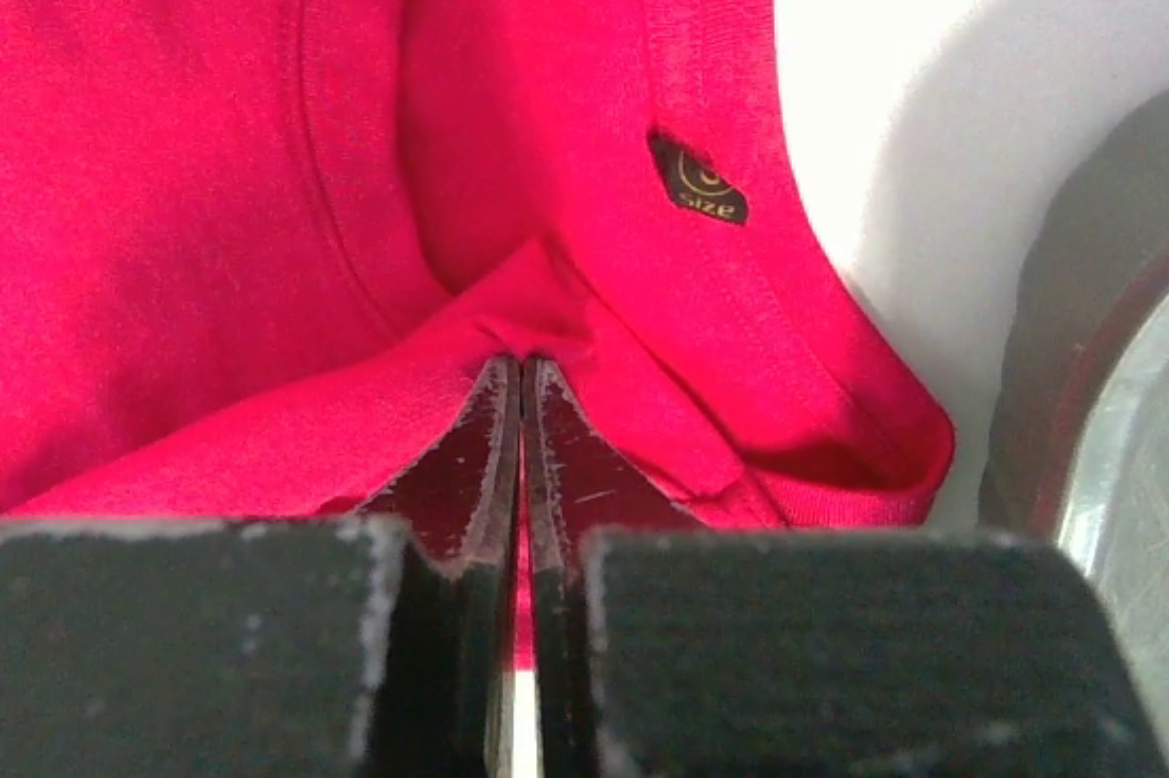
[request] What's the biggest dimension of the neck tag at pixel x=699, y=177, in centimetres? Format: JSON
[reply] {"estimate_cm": 2.3}
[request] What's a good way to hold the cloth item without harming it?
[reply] Pinch a fold gently, without yanking.
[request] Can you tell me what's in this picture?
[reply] A dark two-fingered gripper is pinching bright pinkish-red fabric with a small dark label on it, over a white surface with part of a shiny rounded metallic object at the right.
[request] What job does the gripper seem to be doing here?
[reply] It seems to be grasping a piece of clothing, perhaps to move or fold it.
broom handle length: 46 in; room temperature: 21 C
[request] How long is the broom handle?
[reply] 46 in
